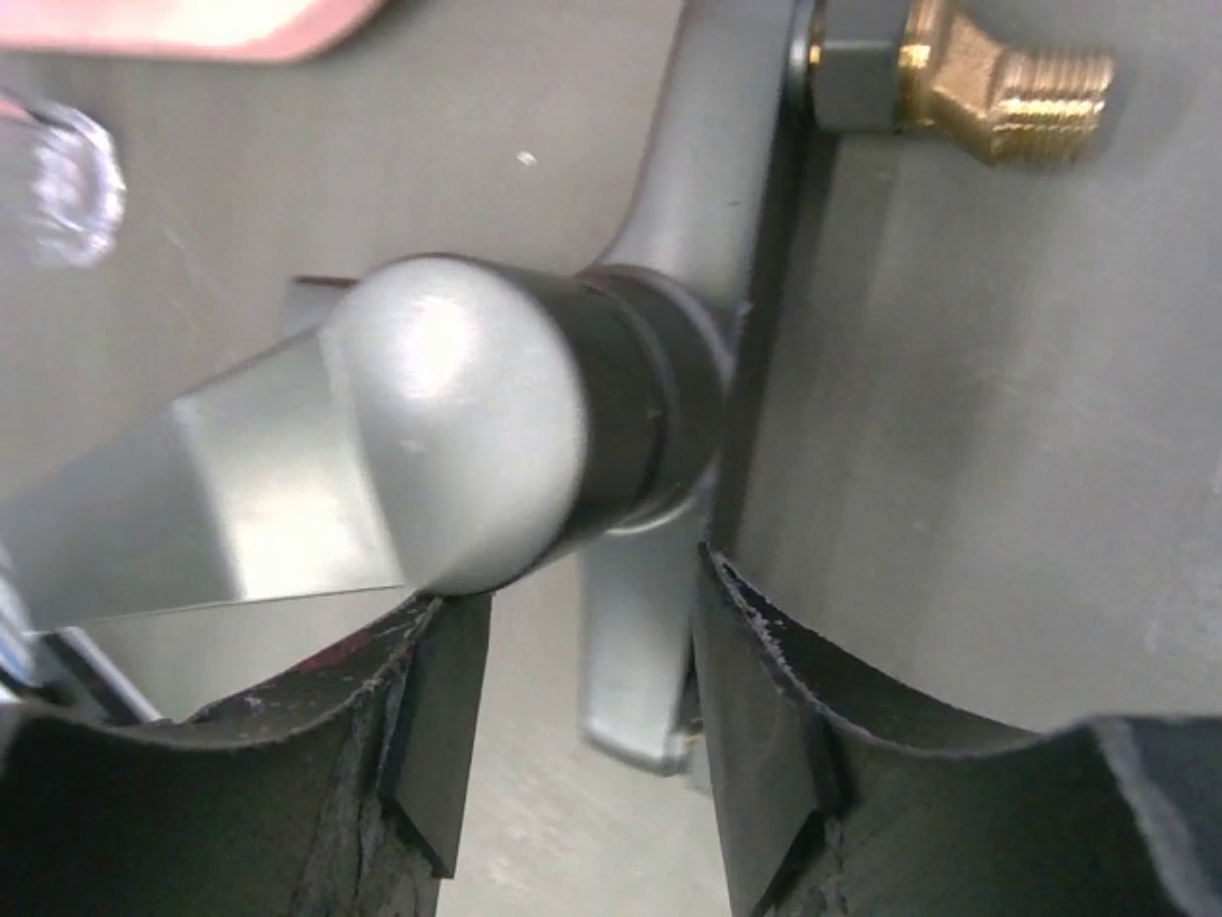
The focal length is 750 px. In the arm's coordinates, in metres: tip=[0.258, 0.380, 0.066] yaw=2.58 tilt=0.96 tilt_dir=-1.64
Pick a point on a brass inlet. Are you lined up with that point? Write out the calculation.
Brass inlet: at (1007, 104)
Spot straight below the gripper: (624, 557)
Error right in the image ≈ 0.069 m
Error up in the image ≈ 0.084 m
Image right, in the arm's axes = (cos(yaw), sin(yaw)) = (cos(2.58), sin(2.58)) = (-0.846, 0.533)
Image up, in the arm's axes = (-sin(yaw), cos(yaw)) = (-0.533, -0.846)
Move = error right × image right + error up × image up = 0.069 × (-0.846, 0.533) + 0.084 × (-0.533, -0.846) = (-0.103, -0.034) m
Goal = tip + move = (0.258, 0.380) + (-0.103, -0.034) = (0.155, 0.346) m
Length of the move = √((-0.103)² + (-0.034)²) = 0.108 m
Lined up (within 0.02 m)? 0.108 ≥ 0.02, so no
